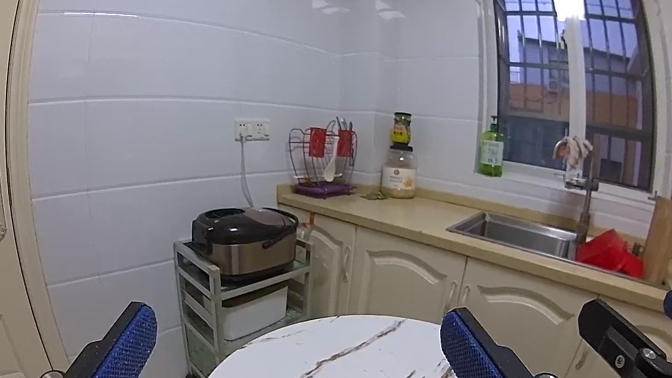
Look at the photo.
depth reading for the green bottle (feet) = 4.6
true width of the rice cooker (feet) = 0.8
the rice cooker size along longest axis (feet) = 1.3
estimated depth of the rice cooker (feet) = 3.9
